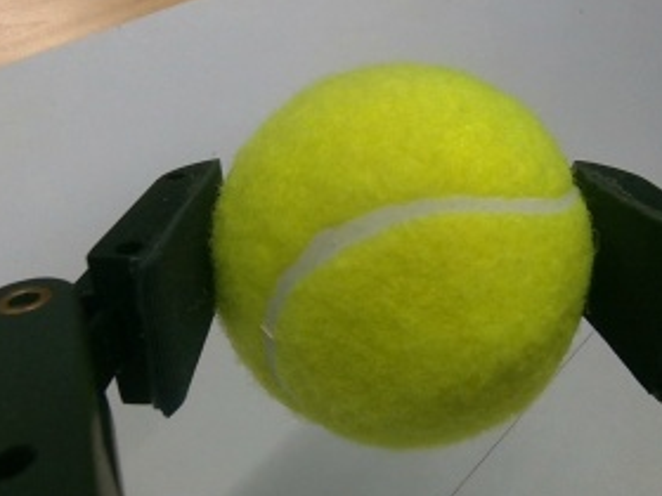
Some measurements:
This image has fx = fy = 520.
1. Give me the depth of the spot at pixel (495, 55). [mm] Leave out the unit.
328
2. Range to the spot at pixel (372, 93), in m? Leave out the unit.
0.085
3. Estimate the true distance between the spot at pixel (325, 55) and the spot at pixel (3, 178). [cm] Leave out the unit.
18.1
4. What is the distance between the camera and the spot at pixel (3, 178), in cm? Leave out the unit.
24.1
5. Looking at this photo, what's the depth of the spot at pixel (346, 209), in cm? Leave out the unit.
7.9
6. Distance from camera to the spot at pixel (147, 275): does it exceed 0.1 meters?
no
